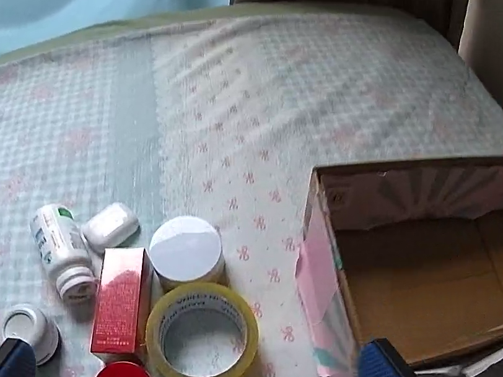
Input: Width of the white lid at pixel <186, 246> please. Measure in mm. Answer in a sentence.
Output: A grasp on the white lid at pixel <186, 246> requires a jaw opening of about 69 mm.
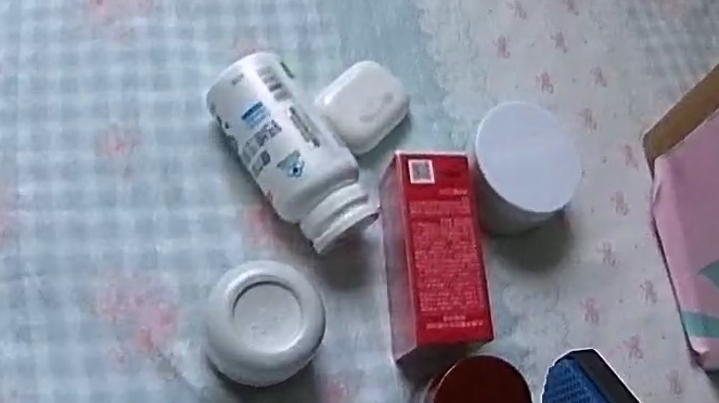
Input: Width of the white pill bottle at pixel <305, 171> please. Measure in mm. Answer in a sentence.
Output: A grasp on the white pill bottle at pixel <305, 171> requires a jaw opening of about 46 mm.
